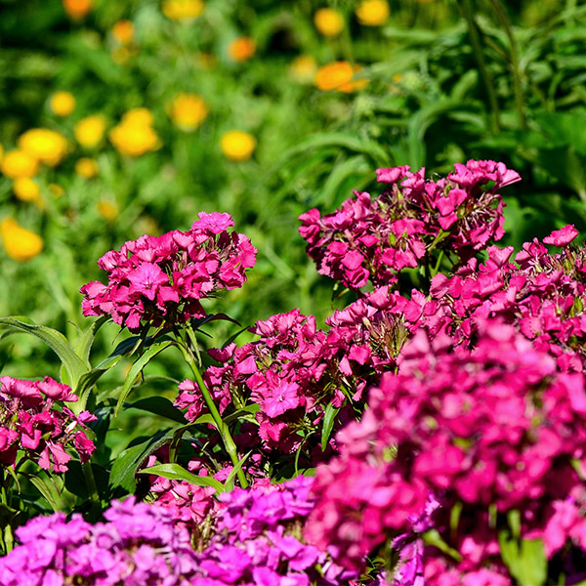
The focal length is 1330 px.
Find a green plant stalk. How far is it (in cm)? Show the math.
Pixel: (213, 407)
Opposite edges: (186, 329), (244, 487)
Size in the image = sqrt((244 - 186)^2 + (487 - 329)^2) = 168 px
Physical size ≈ 8.1 cm
Distance = focal length * physical size / size in the image = 1330 * 8.1 / 168 = 64.1 cm
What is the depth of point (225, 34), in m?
1.910
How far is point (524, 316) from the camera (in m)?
0.591
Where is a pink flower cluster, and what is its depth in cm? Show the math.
Pixel: (300, 371)
Opposite edges: (188, 418), (403, 336)
Size in the image = sqrt((403 - 188)^2 + (418 - 336)^2) = 230 px
Physical size ≈ 10.8 cm
Distance = focal length * physical size / size in the image = 1330 * 10.8 / 230 = 62.5 cm
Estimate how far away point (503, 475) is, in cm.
49.6
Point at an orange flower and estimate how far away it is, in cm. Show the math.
Pixel: (339, 77)
Opposite edges: (315, 76), (367, 80)
Size in the image = sqrt((367 - 315)^2 + (80 - 76)^2) = 52 px
Physical size ≈ 5.4 cm
Distance = focal length * physical size / size in the image = 1330 * 5.4 / 52 = 138.1 cm
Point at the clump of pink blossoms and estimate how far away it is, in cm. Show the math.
Pixel: (408, 223)
Opposite edges: (309, 254), (520, 178)
Size in the image = sqrt((520 - 309)^2 + (254 - 178)^2) = 224 px
Physical size ≈ 11.1 cm
Distance = focal length * physical size / size in the image = 1330 * 11.1 / 224 = 65.9 cm
